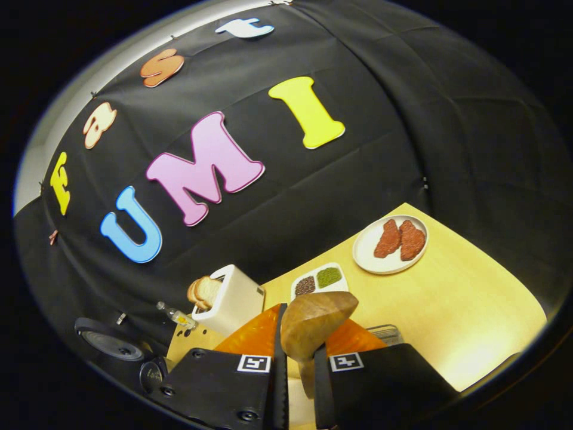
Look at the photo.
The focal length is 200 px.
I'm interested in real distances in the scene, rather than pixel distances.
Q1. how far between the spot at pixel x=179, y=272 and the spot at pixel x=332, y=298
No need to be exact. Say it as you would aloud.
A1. eighty centimetres

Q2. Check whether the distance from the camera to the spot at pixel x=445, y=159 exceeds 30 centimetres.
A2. yes

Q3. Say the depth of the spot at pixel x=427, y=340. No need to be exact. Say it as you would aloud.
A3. nineteen centimetres

